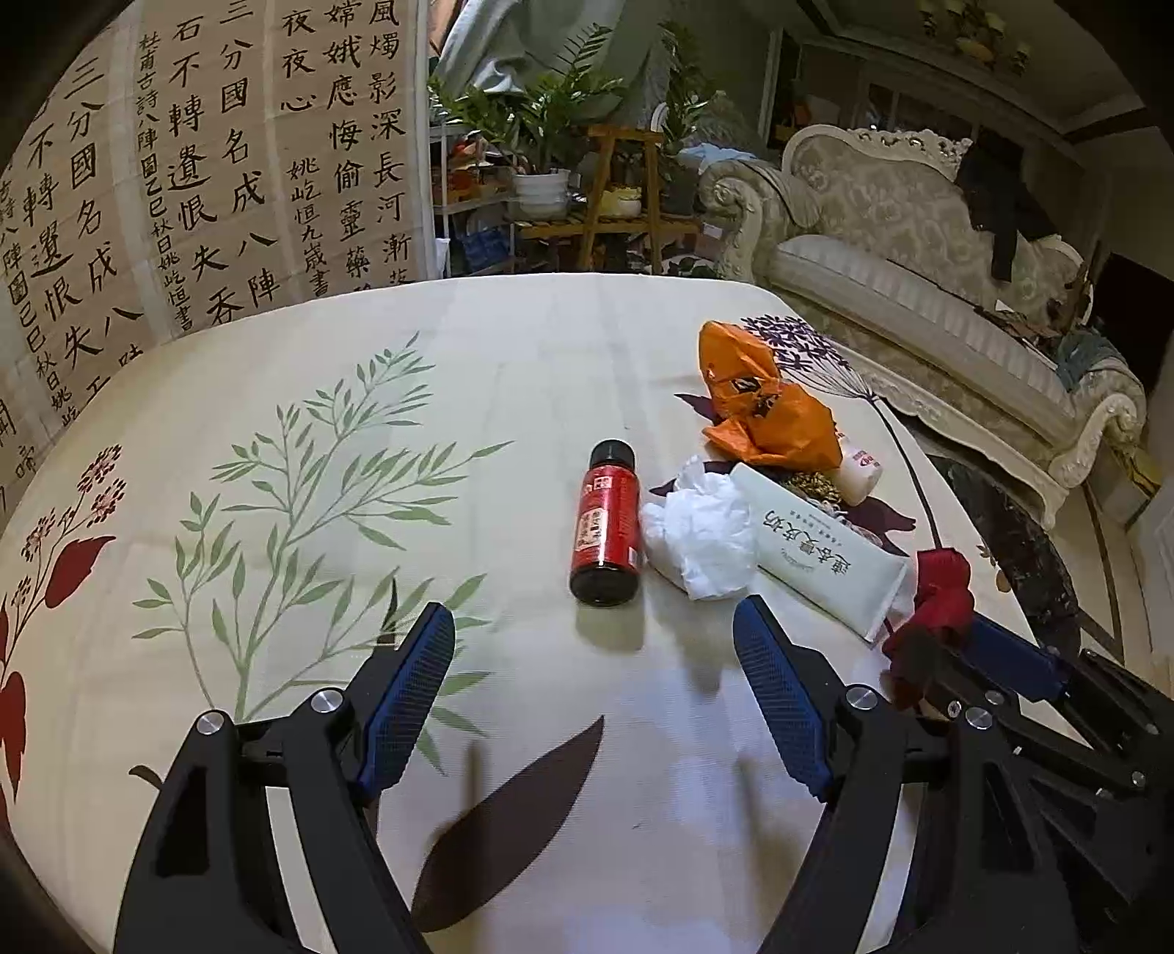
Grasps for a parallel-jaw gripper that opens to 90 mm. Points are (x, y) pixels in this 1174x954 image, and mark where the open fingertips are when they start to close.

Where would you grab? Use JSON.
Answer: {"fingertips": [[652, 636], [655, 466]]}

